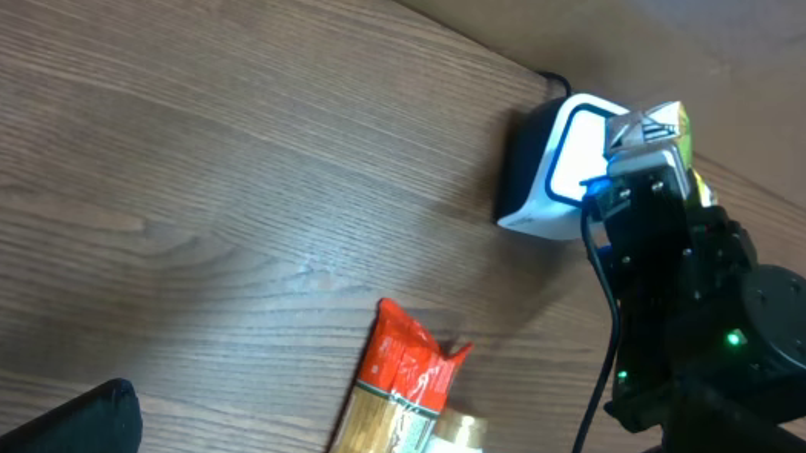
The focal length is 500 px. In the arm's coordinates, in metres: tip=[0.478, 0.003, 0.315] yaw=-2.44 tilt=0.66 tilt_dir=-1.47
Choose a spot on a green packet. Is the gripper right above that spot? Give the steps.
Green packet: pixel (663, 128)
Going straight down, the gripper lands at: (227, 300)
Offset right in the image ≈ 0.264 m
Offset up in the image ≈ 0.124 m
Image right, in the arm's axes = (cos(yaw), sin(yaw)) = (cos(-2.44), sin(-2.44)) = (-0.764, -0.645)
Image up, in the arm's axes = (-sin(yaw), cos(yaw)) = (0.645, -0.764)
Move = offset right × image right + offset up × image up = 0.264 × (-0.764, -0.645) + 0.124 × (0.645, -0.764) = (-0.122, -0.265) m
New position = tip + move = (0.478, 0.003) + (-0.122, -0.265) = (0.356, -0.262) m
Length of the move = √((-0.122)² + (-0.265)²) = 0.292 m
Lined up (within 0.02 m)? 0.292 ≥ 0.02, so no
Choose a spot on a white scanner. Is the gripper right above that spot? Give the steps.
White scanner: pixel (553, 172)
Going straight down, the gripper lands at: (227, 300)
Offset right in the image ≈ 0.256 m
Offset up in the image ≈ 0.110 m
Image right, in the arm's axes = (cos(yaw), sin(yaw)) = (cos(-2.44), sin(-2.44)) = (-0.764, -0.645)
Image up, in the arm's axes = (-sin(yaw), cos(yaw)) = (0.645, -0.764)
Move = offset right × image right + offset up × image up = 0.256 × (-0.764, -0.645) + 0.110 × (0.645, -0.764) = (-0.125, -0.249) m
New position = tip + move = (0.478, 0.003) + (-0.125, -0.249) = (0.353, -0.246) m
Length of the move = √((-0.125)² + (-0.249)²) = 0.279 m
Lined up (within 0.02 m)? 0.279 ≥ 0.02, so no
